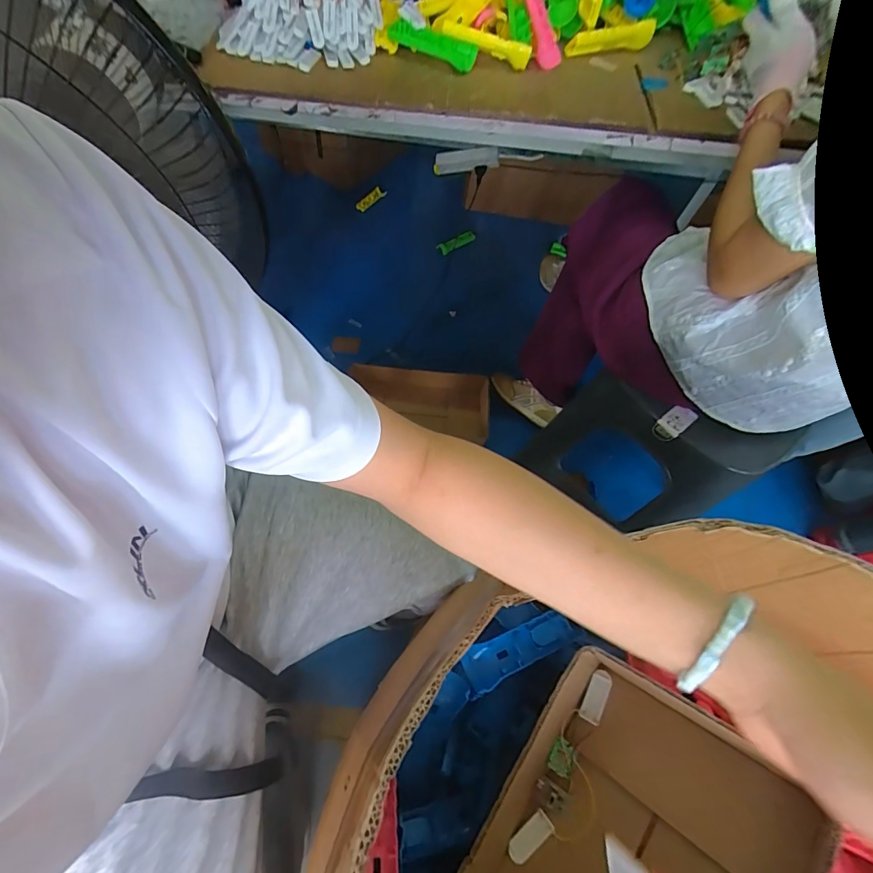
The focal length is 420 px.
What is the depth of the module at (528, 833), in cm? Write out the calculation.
Opposite edges: (549, 817), (509, 858)
Real span ≈ 6.3 cm
Apparent span = √((549 - 509)² + (858 - 817)²) = 57 px
Depth = focal length × real span / apparent span = 420 × 6.3 / 57 = 46.4 cm
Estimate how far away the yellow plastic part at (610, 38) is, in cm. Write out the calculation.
Opposite edges: (564, 46), (654, 33)
Real span ≈ 15.2 cm
Apparent span = √((654 - 564)² + (46 - 33)²) = 91 px
Depth = focal length × real span / apparent span = 420 × 15.2 / 91 = 70.2 cm
